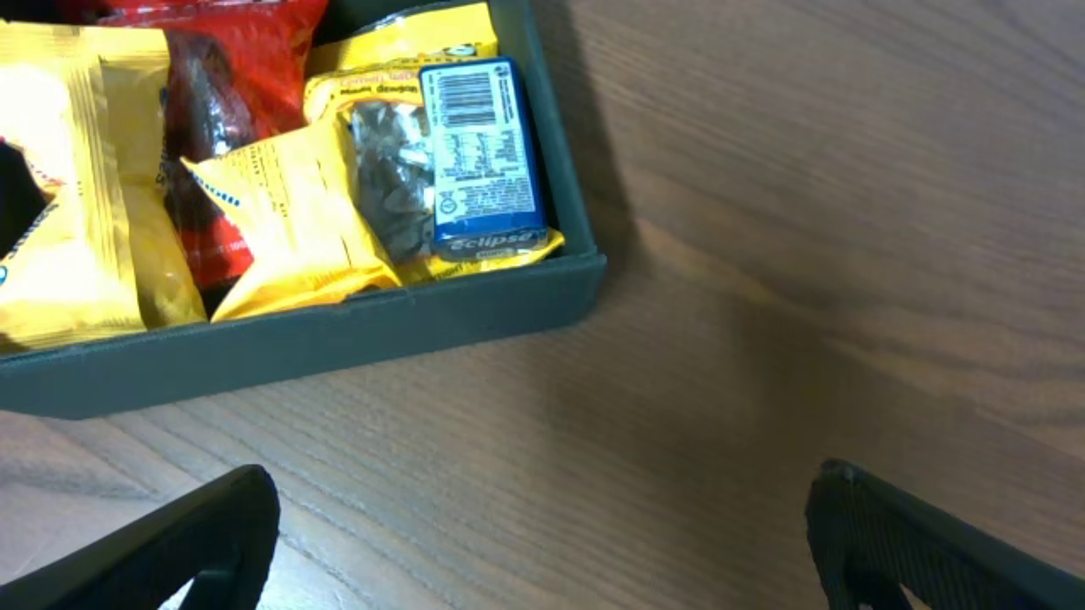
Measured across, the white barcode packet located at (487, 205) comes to 3.5 centimeters.
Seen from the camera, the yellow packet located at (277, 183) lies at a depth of 17.7 centimeters.
